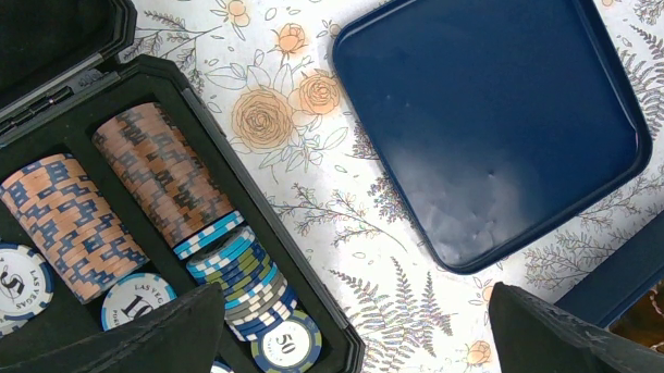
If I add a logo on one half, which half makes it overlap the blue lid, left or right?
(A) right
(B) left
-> (A)
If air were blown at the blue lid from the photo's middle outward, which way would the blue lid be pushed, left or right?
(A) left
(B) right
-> (B)
